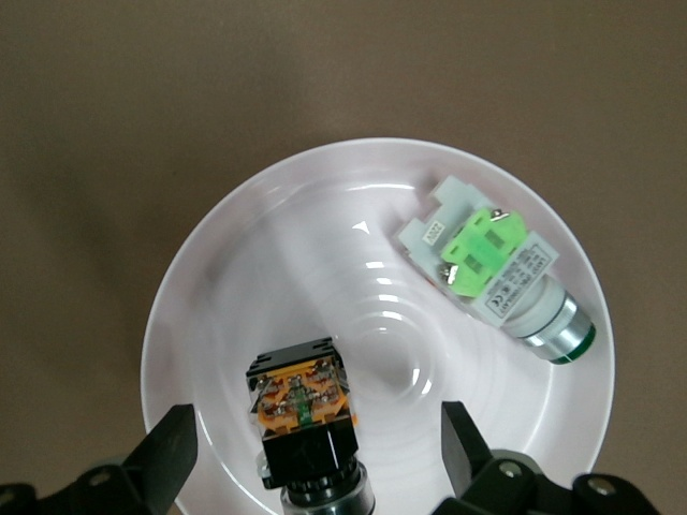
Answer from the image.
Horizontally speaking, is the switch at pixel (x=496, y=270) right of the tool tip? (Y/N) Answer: Y
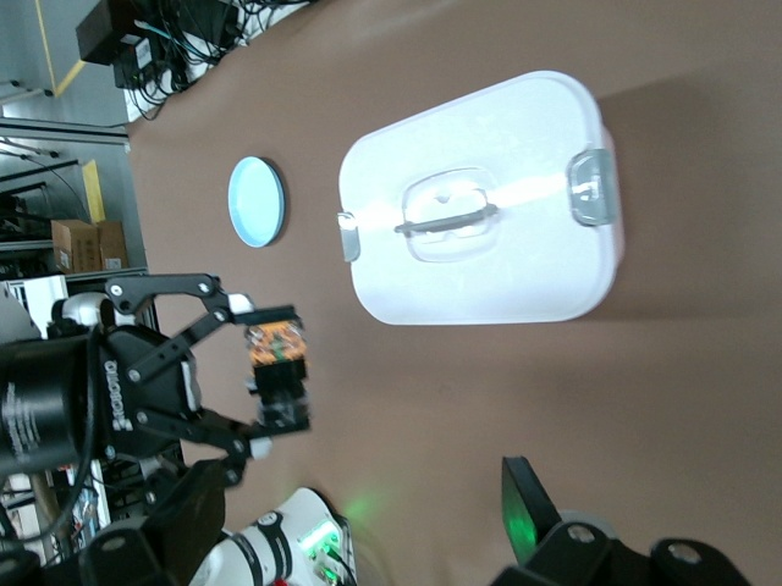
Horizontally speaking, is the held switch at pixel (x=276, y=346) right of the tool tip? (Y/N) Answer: N
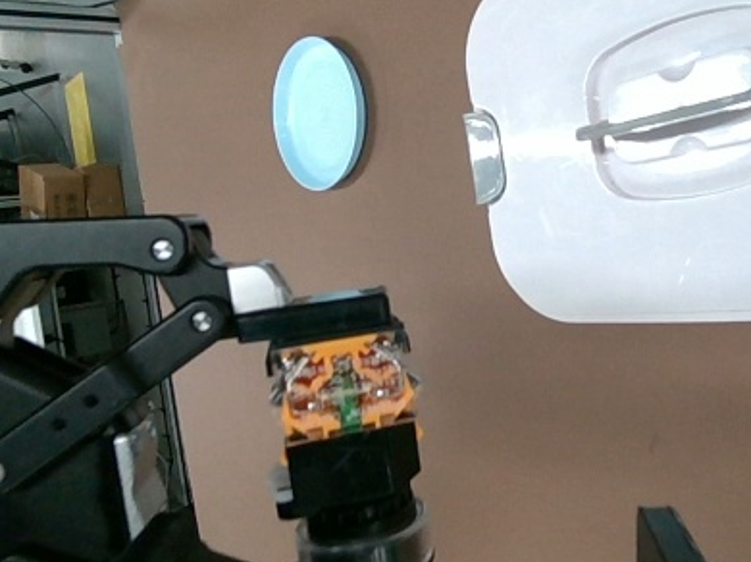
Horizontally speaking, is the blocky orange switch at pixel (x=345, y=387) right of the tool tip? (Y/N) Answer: N
